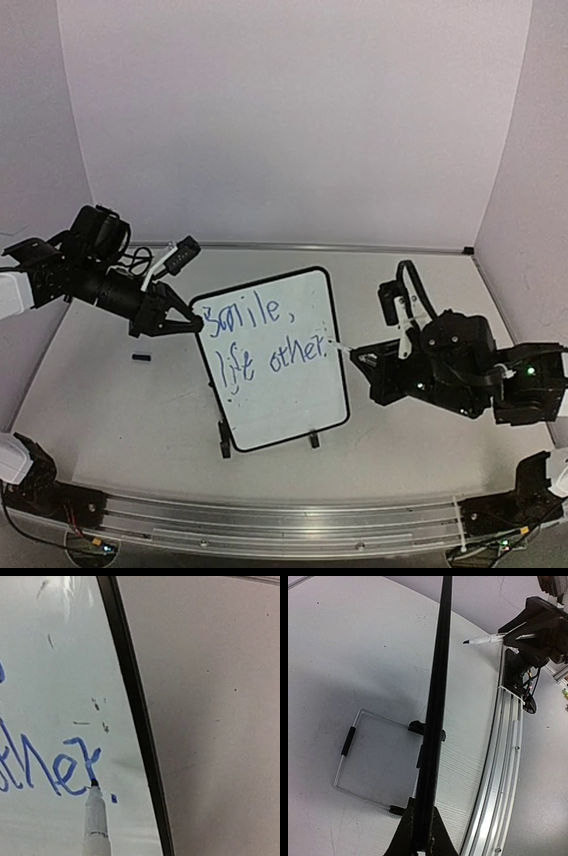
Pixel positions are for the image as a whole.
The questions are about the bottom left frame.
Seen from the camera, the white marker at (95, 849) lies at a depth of 9.9 cm.
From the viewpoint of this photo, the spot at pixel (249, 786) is 32.6 cm away.
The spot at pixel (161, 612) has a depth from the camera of 53.4 cm.
